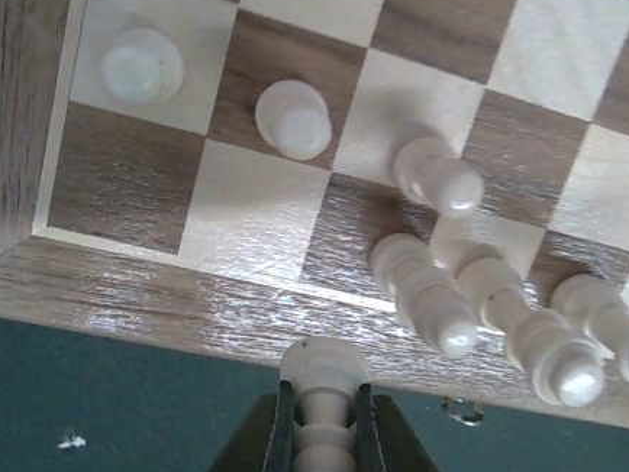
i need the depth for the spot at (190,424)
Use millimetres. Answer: 184 mm.
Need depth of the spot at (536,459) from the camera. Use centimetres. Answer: 20.8 cm.
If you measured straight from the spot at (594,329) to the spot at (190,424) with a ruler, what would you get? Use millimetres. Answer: 124 mm.
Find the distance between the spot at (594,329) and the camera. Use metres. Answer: 0.143 m.
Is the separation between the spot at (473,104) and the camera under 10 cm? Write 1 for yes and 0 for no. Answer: 0
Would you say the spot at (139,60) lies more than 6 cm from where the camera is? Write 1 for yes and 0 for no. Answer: 1
